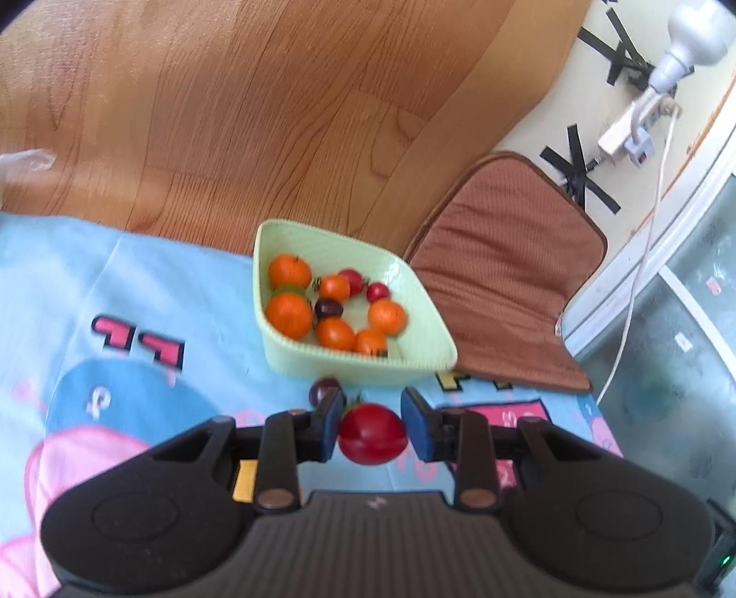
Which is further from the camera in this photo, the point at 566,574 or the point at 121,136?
the point at 121,136

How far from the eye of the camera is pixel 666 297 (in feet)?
1.530

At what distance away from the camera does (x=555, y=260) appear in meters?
0.485

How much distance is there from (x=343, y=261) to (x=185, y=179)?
7.70 inches

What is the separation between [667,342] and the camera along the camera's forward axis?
45.4 cm

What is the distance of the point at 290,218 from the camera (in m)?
0.368

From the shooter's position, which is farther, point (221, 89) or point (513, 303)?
point (513, 303)

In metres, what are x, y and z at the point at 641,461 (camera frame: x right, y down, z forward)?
(0.493, 0.270, 0.455)

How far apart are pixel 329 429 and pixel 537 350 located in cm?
45.5

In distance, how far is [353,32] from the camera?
21.8 centimetres

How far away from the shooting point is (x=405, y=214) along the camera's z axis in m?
0.401

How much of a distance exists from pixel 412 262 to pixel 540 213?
191mm

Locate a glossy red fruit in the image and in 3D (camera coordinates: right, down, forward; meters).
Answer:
(372, 439), at (-0.002, 0.050, 0.135)

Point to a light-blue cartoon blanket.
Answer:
(152, 285)

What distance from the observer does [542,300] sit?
0.552 meters

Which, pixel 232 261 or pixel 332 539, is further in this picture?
pixel 232 261

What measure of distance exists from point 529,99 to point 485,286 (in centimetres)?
27.6

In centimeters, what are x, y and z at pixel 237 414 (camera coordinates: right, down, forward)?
(-9.3, 6.5, 20.8)

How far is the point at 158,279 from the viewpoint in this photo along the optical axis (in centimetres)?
24.8
